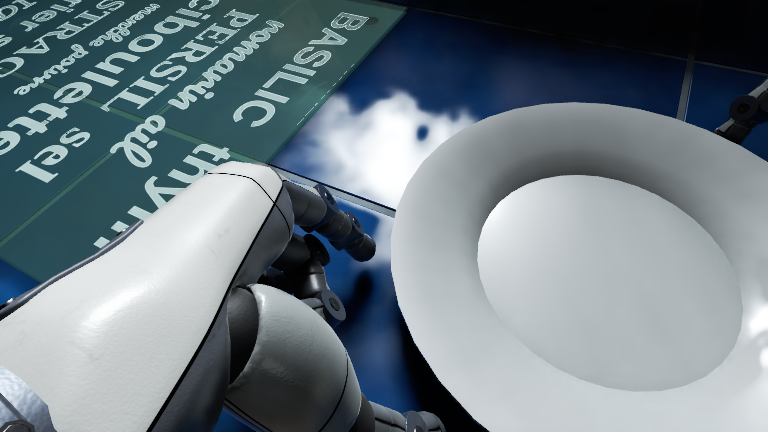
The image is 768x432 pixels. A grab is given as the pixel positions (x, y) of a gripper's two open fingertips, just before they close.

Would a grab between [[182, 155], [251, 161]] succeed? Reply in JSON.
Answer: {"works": true}

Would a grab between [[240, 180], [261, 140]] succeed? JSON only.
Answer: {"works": false, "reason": "misses"}

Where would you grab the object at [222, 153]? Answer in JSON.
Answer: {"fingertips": [[201, 176], [230, 142]]}

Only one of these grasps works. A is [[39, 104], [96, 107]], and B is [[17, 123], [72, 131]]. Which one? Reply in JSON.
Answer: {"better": "B", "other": "slips"}

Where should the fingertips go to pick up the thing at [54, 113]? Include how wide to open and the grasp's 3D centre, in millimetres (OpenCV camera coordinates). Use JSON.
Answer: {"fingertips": [[31, 116], [71, 128]], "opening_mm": 45, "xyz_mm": [-250, -70, 323]}

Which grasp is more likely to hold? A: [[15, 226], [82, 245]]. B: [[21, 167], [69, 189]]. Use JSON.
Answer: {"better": "B", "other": "misses"}

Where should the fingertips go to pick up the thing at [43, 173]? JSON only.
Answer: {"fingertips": [[6, 171], [81, 188]]}

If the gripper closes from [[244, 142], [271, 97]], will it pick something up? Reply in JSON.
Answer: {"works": false, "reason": "blocked"}

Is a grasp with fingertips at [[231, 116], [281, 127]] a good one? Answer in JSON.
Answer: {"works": true}

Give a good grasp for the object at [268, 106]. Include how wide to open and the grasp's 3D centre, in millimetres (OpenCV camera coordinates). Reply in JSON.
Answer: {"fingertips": [[230, 112], [287, 126]], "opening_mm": 50, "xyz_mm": [-90, -69, 307]}

